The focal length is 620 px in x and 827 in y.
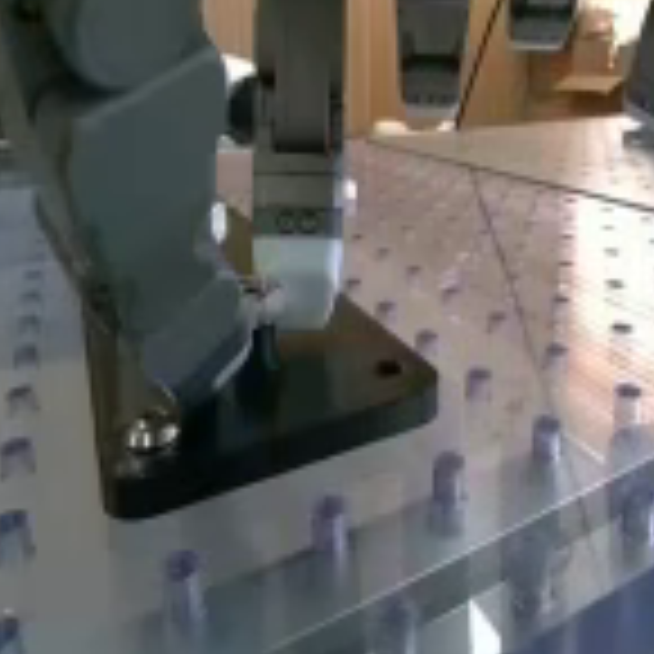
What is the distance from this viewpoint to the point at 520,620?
0.287 ft

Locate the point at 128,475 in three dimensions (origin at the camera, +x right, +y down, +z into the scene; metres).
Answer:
(-0.033, 0.019, 0.112)

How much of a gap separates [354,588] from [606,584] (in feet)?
0.12

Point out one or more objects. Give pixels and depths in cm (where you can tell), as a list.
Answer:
- smaller nut [254, 299]
- bar [354, 385]: 13.4 cm

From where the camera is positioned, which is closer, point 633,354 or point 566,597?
point 566,597

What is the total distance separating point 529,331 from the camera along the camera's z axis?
0.555 feet

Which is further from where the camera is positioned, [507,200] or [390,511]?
[507,200]

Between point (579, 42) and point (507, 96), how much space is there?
429 millimetres

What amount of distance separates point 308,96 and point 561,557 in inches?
3.27

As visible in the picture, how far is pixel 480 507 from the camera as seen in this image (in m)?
0.11

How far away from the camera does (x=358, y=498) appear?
11.3 cm

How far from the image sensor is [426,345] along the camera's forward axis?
16.6cm

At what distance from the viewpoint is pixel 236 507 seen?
0.11 meters

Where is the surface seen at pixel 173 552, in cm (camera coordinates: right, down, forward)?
(-2.4, 2.7, 10.4)

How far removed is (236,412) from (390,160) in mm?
354

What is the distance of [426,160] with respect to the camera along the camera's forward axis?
45.0 cm

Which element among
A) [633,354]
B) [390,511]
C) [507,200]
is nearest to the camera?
[390,511]

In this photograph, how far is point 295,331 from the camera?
0.14 m
